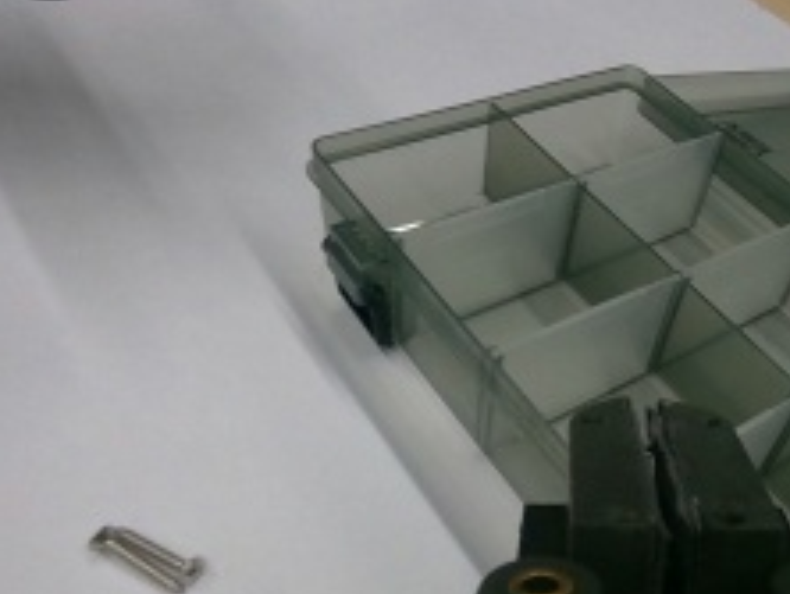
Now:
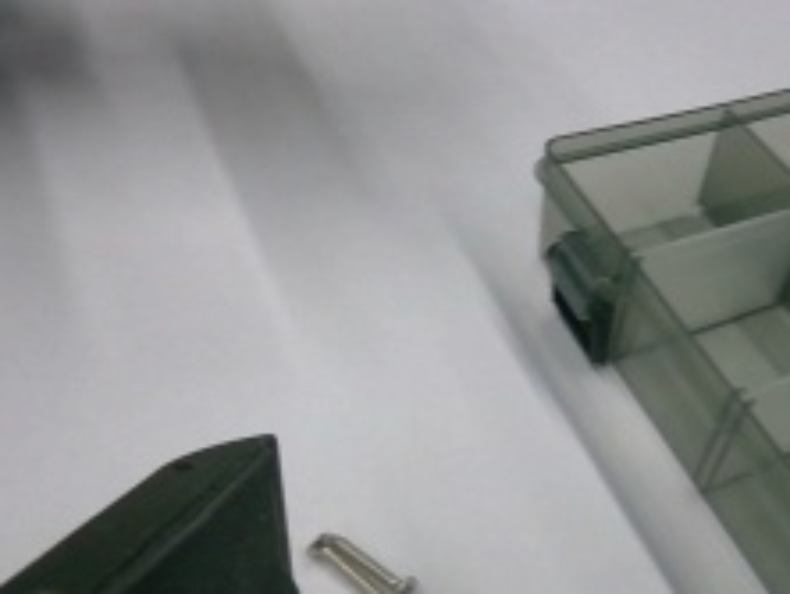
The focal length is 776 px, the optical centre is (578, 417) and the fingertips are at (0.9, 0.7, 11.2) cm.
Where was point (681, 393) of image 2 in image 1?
[451, 361]
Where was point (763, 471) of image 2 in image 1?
[519, 420]
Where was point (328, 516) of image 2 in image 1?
[113, 510]
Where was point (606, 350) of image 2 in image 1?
[390, 332]
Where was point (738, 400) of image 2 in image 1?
[490, 358]
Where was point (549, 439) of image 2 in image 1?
[339, 419]
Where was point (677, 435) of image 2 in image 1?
[459, 404]
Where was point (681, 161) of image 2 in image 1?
[456, 156]
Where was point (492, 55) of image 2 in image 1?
[281, 67]
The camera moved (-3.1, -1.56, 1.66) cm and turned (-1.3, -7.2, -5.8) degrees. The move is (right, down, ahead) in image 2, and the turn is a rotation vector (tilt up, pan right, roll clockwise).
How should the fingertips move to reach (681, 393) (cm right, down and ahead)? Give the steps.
In image 1: (451, 361)
Lens distortion: small
Without the rotation = (451, 361) rotated by (1.3, 7.2, 5.8) degrees = (556, 337)
Parallax in x = 556 - 681 = -125 px
Pixels from centre = 556 - 578 = -22 px
Depth = (focal length × move right - pixels from centre × move ahead) / parallax = (776 × (-3.1) - (-22) × 1.66) / (-125) = (-2405.6 - (-36.52)) / (-125) = -2369.08 / (-125) = 19.0 cm
Right of the camera = (x - centre x) × depth / focal length = (681 - 578) × 19.0 / 776 = 2.5 cm
Down from the camera = (y - centre y) × depth / focal length = (393 - 417) × 19.0 / 776 = -0.6 cm
From the fingertips = (right, down, depth) - fingertips = (2.5, -0.6, 19.0) - (0.9, 0.7, 11.2) = (1.6, -1.3, 7.8) cm
Is that point where the fingertips would close? no
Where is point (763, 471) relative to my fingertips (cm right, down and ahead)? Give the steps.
In image 1: (519, 420)
Lens distortion: small
Without the rotation = (519, 420) rotated by (1.3, 7.2, 5.8) degrees = (617, 401)
Parallax in x = 617 - 763 = -146 px
Pixels from centre = 617 - 578 = 39 px
Depth = (focal length × move right - pixels from centre × move ahead) / parallax = (776 × (-3.1) - 39 × 1.66) / (-146) = (-2405.6 - 64.74) / (-146) = -2470.34 / (-146) = 16.9 cm
Right of the camera = (x - centre x) × depth / focal length = (763 - 578) × 16.9 / 776 = 4.0 cm
Down from the camera = (y - centre y) × depth / focal length = (471 - 417) × 16.9 / 776 = 1.2 cm
From the fingertips = (right, down, depth) - fingertips = (4.0, 1.2, 16.9) - (0.9, 0.7, 11.2) = (3.1, 0.5, 5.7) cm
Is that point where the fingertips would close? no
